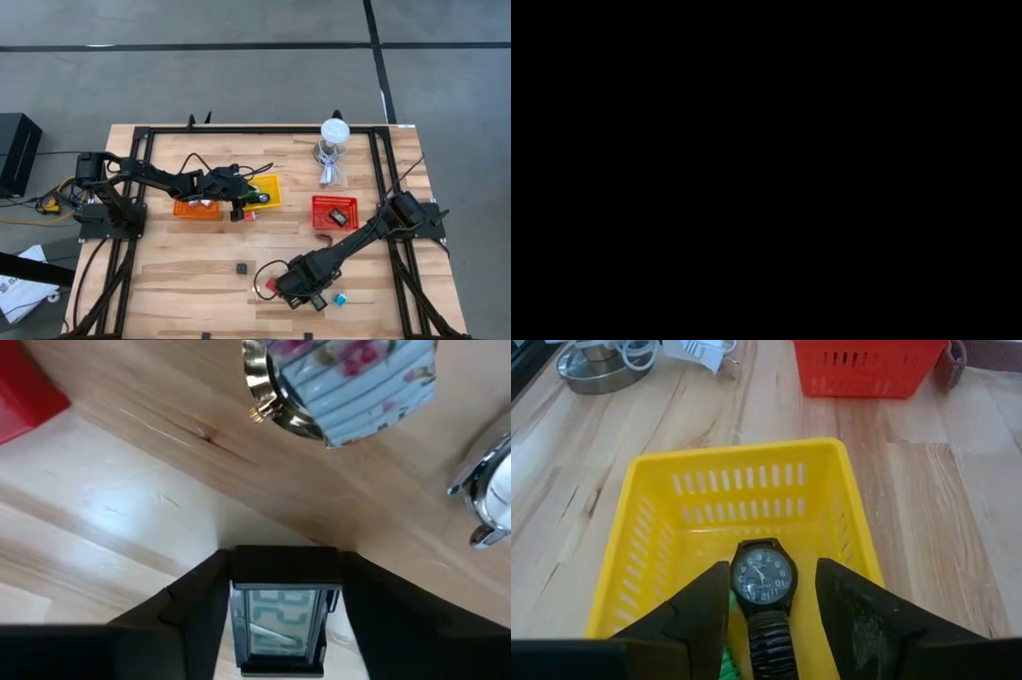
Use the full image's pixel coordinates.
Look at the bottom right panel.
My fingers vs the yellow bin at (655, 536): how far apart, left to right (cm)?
Close to 6.1 cm to the left.

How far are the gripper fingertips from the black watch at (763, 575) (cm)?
5.8 cm from the fingertips.

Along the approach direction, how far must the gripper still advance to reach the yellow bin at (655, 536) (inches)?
I'd say 2.7 in.

